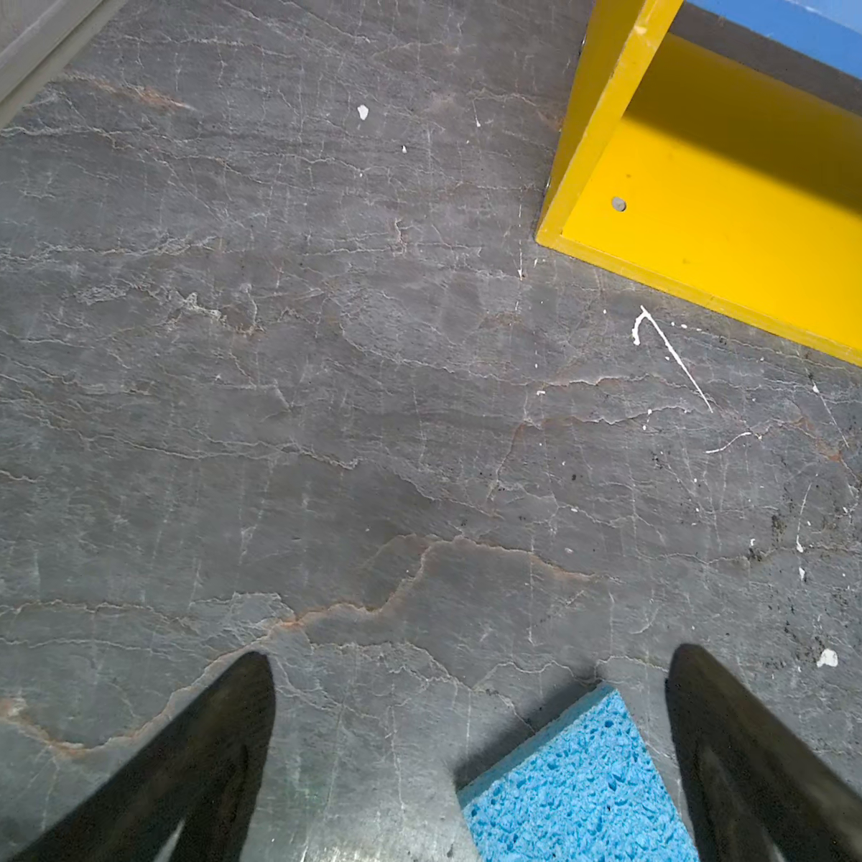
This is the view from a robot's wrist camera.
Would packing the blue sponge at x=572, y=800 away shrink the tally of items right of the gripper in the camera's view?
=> yes
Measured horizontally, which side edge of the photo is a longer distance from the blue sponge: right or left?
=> left
